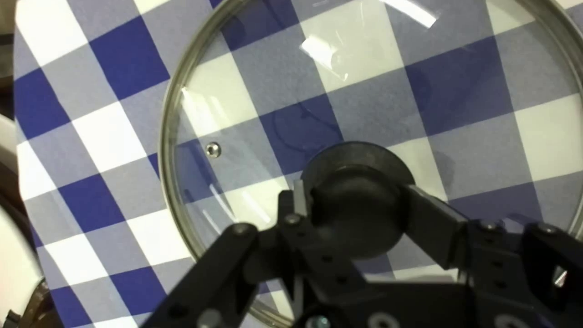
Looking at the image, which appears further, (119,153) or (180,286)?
(119,153)

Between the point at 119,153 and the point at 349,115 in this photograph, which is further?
the point at 119,153

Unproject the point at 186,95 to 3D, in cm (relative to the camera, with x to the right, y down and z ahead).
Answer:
(-6.6, -4.3, 21.1)

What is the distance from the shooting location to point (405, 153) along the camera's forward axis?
0.19 meters

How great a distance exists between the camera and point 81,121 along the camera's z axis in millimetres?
235

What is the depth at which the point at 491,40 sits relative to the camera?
0.17m

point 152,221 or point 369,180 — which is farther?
point 152,221

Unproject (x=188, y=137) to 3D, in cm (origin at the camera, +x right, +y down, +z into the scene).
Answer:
(-6.8, -1.8, 22.0)

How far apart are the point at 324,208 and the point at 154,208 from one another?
0.482 feet

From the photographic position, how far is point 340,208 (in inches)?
6.08

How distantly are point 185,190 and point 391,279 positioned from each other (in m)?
0.15

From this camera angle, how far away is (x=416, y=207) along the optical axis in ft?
0.49

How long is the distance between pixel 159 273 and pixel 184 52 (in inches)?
6.75

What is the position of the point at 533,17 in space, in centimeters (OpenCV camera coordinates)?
(11.5, -7.0, 15.9)

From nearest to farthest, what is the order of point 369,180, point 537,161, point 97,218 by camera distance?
point 369,180, point 537,161, point 97,218

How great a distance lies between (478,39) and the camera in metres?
0.17

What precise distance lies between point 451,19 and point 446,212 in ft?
0.33

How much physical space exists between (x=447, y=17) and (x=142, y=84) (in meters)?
0.18

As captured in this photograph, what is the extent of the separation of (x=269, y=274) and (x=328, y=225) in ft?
0.16

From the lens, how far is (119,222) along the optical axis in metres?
0.26

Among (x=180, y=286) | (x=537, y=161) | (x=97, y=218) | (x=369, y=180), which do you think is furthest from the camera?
(x=97, y=218)

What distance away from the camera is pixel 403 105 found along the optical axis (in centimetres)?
18.4

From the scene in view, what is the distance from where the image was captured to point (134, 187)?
244 mm
